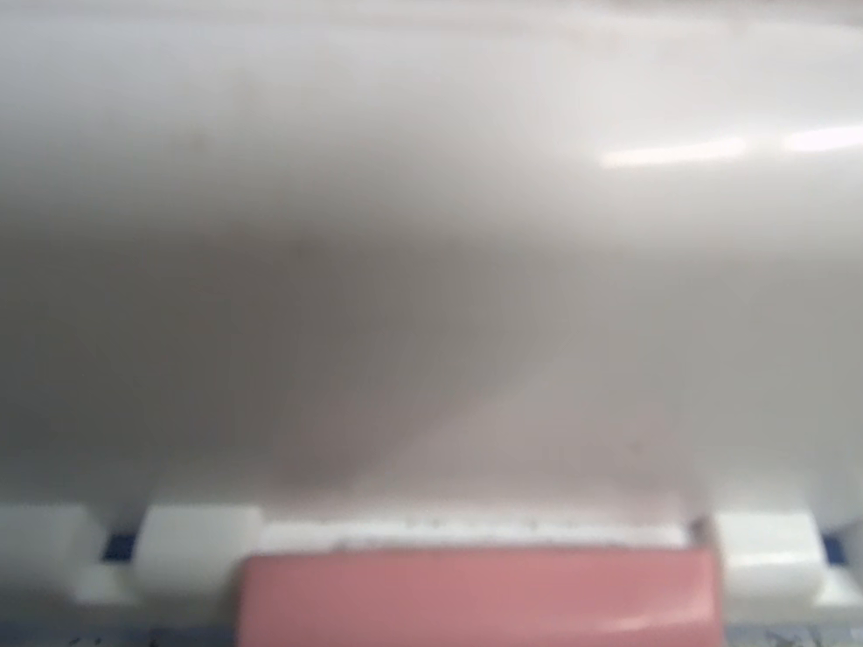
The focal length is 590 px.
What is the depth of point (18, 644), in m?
0.128
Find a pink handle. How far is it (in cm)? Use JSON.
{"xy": [611, 610], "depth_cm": 5.7}
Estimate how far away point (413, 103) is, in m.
0.042
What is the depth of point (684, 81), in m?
0.043
